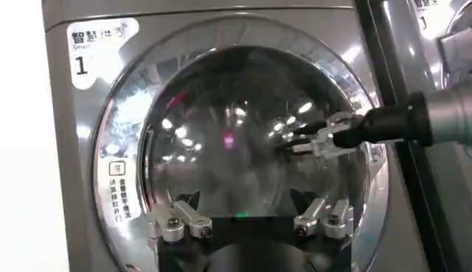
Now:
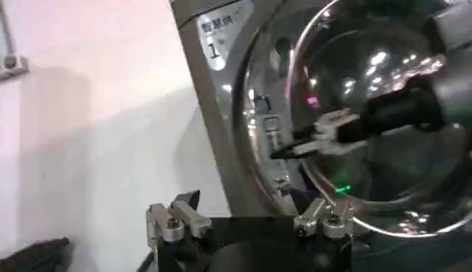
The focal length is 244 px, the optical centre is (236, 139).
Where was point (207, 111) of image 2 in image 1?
[60, 137]
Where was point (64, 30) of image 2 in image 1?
out of view
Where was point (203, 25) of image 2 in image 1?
[74, 34]
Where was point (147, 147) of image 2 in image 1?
out of view
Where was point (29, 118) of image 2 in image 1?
out of view
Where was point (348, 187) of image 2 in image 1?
hidden
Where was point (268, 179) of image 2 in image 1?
[118, 232]
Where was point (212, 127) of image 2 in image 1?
[62, 157]
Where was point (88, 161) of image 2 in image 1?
out of view
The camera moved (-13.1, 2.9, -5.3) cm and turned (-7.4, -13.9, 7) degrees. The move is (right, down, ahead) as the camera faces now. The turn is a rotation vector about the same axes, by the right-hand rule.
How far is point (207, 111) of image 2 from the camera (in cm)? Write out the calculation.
Match in image 1: (60, 137)
Lens distortion: small
Corrected for the turn = (60, 137) rotated by (7.4, 13.9, -7) degrees = (136, 123)
Shift in x = 136 − 207 = -71 px
Pixels from centre = 136 − 236 = -100 px
Depth = (focal length × move right − pixels from centre × move ahead) ÷ shift = (244 × (-13.1) − (-100) × (-5.3)) ÷ (-71) = (-3196.4 − 530) ÷ (-71) = -3726.4 ÷ (-71) = 52.5 cm
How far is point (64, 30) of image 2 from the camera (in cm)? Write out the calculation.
Match in image 1: out of view, so can't triangulate
Depth by eye ≈ 54.5 cm
